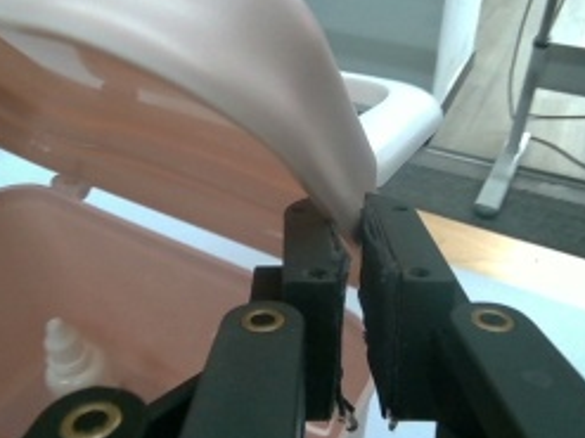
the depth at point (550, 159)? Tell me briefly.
The estimated depth of point (550, 159) from the camera is 1.654 meters.
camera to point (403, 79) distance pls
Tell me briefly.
Seen from the camera, point (403, 79) lies at a depth of 1.637 meters.
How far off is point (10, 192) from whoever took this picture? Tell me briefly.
Point (10, 192) is at a depth of 0.268 meters.
